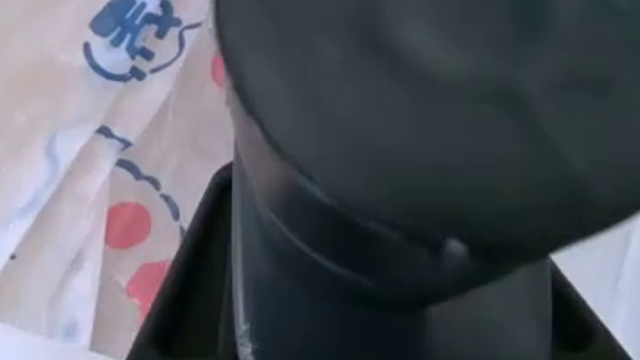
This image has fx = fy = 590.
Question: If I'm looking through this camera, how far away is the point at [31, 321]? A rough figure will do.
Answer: 17 centimetres

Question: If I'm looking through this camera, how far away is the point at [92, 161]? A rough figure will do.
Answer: 19 centimetres

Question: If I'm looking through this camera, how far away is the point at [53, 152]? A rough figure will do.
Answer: 19 centimetres

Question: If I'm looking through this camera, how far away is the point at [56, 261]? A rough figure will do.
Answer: 18 centimetres

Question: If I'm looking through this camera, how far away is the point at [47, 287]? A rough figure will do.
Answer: 18 centimetres

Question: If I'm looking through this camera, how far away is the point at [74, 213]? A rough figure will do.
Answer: 19 centimetres

